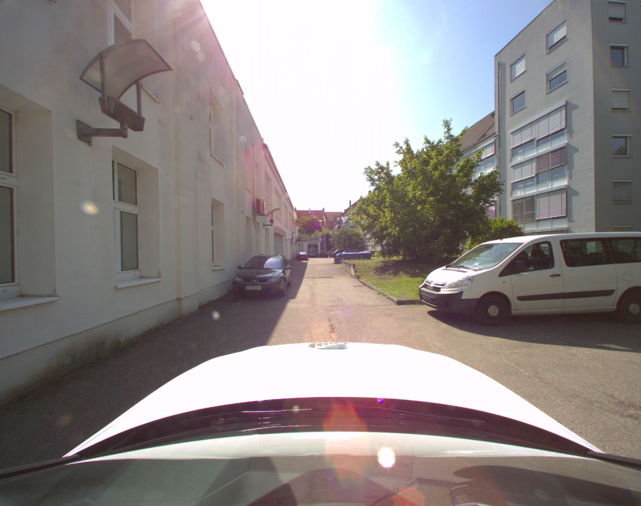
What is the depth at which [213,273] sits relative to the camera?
7630mm

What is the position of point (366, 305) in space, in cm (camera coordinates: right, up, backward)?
(120, -150, -685)

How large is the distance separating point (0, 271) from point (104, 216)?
1.26m

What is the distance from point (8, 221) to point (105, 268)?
1115 mm

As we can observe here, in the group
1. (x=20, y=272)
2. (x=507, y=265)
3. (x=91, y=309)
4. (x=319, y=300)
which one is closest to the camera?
(x=20, y=272)

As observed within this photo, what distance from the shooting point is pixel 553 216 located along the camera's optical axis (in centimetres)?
1863

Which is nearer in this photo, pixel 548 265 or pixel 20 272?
pixel 20 272

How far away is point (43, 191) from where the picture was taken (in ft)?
9.86

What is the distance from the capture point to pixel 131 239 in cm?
498

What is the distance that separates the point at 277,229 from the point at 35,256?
17.9 meters

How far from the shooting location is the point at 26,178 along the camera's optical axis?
2990 millimetres

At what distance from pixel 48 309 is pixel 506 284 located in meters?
7.33

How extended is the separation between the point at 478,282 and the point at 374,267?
361 inches

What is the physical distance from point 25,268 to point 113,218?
1.18 metres

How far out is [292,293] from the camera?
29.5 ft

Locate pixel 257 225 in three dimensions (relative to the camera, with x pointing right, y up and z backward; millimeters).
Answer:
(-4126, 1560, -14720)

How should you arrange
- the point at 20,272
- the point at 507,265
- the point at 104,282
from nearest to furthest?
the point at 20,272 → the point at 104,282 → the point at 507,265

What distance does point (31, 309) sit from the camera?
2.70 m

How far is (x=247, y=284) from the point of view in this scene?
7703 millimetres

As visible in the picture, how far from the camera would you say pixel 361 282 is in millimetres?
12295

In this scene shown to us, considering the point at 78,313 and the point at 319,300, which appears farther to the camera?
the point at 319,300

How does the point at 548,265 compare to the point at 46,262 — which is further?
the point at 548,265

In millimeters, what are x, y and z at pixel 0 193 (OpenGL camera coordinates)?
(-4120, 727, -3042)
